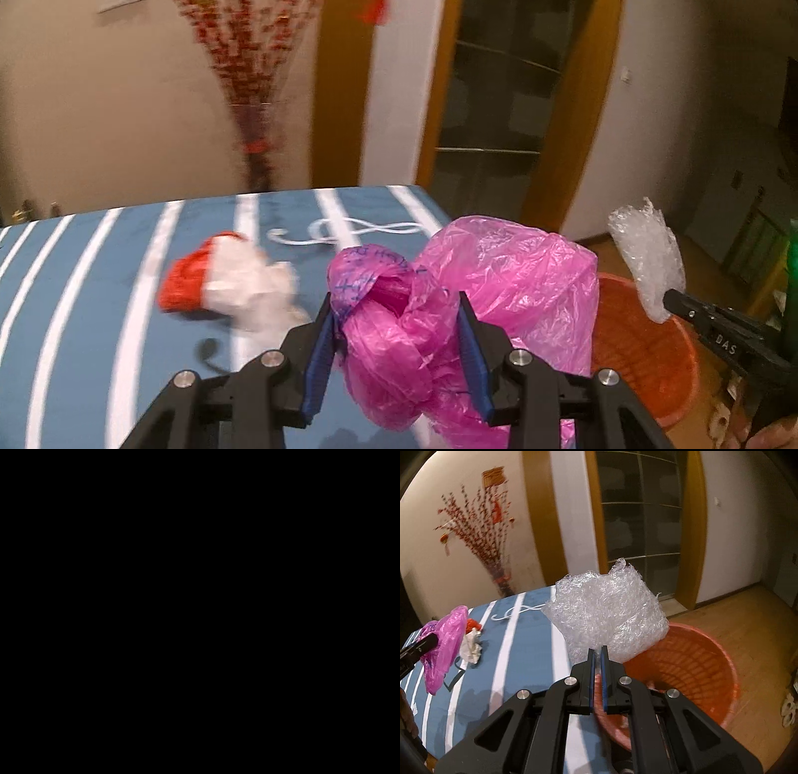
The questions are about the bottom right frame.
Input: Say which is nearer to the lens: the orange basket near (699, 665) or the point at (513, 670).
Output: The point at (513, 670)
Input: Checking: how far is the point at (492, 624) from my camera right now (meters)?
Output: Around 0.377 m
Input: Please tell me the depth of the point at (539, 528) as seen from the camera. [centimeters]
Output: Around 72.3 cm
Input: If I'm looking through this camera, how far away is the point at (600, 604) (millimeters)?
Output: Around 135 mm
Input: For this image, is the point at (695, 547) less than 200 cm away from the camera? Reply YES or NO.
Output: YES
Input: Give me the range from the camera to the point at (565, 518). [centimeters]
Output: Around 74.2 cm
